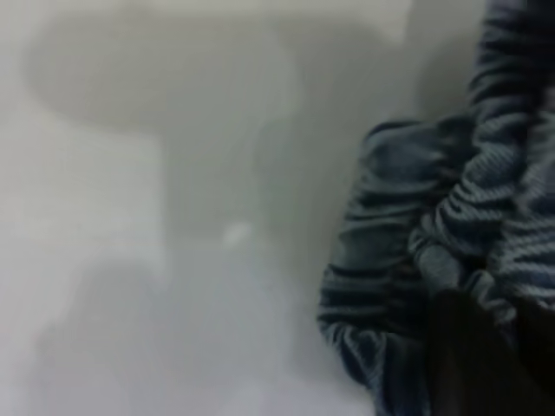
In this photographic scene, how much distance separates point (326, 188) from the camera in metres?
0.159

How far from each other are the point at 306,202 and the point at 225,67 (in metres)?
0.045

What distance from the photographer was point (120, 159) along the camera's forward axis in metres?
0.149

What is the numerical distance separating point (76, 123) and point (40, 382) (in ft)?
0.242

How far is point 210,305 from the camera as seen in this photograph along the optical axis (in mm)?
158

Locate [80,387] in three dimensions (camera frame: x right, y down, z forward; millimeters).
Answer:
(-58, 50, 154)

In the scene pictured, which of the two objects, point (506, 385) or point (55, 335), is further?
point (55, 335)

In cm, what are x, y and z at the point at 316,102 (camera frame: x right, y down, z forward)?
(1.0, -3.3, 15.6)

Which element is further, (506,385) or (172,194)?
(172,194)

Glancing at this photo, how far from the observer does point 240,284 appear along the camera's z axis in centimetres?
15.9

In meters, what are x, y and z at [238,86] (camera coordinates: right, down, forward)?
(-0.013, -0.036, 0.151)

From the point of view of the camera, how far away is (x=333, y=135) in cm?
15.8

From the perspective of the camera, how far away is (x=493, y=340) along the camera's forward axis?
104mm

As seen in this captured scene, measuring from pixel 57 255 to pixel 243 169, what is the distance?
5.7 cm

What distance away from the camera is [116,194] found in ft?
0.491

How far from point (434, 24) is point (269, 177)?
6.7 cm

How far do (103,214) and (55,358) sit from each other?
0.142 feet

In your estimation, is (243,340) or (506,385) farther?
(243,340)

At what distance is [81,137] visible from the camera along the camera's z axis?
0.146 metres

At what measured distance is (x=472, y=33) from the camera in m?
0.164

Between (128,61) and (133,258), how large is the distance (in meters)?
0.055
